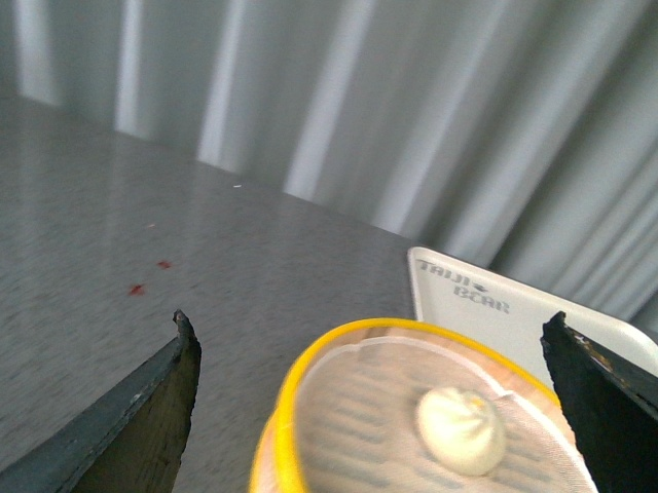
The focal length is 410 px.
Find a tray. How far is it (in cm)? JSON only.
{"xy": [536, 308], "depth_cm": 62.5}
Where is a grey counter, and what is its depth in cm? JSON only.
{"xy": [123, 235], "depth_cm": 40.6}
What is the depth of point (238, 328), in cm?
34.7
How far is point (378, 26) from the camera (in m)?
0.541
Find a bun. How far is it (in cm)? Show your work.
Location: (460, 429)
Endpoints: (418, 431), (505, 431)
Size in pixels = 505 − 418 = 87 px
True size ≈ 5.5 cm
Distance from the camera = focal length × true size / size in pixels = 410 × 5.5 / 87 = 25.9 cm
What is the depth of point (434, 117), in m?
0.591
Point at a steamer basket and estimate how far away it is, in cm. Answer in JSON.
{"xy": [279, 420], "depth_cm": 20.5}
